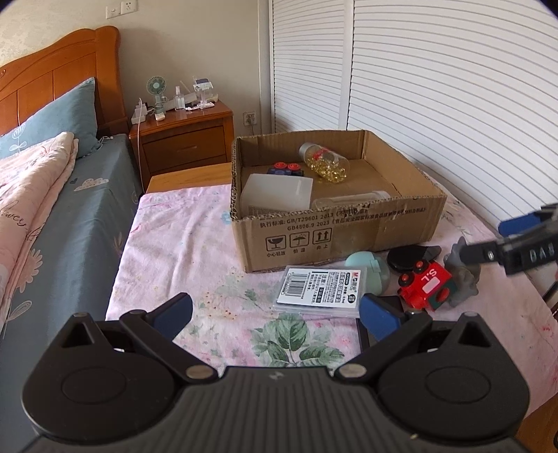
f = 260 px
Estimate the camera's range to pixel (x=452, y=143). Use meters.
Around 0.469 m
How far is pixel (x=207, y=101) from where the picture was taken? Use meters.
Around 1.167 m
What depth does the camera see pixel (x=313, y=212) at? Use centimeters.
Around 24.0 cm
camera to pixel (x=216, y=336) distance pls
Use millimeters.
Around 228 mm
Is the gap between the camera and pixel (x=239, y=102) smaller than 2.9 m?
Yes
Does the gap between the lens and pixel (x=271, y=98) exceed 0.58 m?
Yes
